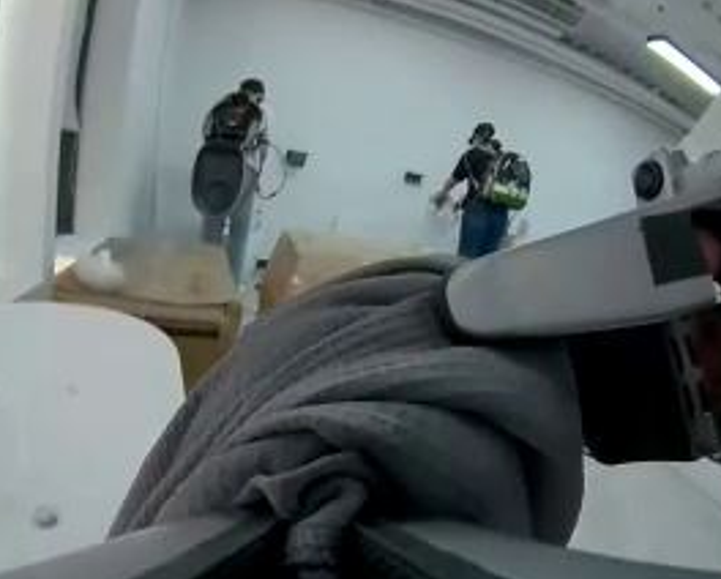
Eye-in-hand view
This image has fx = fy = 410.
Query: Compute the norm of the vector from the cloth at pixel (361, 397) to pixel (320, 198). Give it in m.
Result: About 3.414 m.
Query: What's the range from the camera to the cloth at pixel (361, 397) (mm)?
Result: It's roughly 118 mm from the lens.
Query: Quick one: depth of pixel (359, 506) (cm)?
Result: Pixel (359, 506) sits about 10.0 cm away.
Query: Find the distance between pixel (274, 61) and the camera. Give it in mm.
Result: It's about 3006 mm away.
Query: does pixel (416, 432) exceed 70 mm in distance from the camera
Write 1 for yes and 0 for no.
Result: 1
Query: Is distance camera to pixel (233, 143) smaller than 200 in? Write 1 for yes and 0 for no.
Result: 1
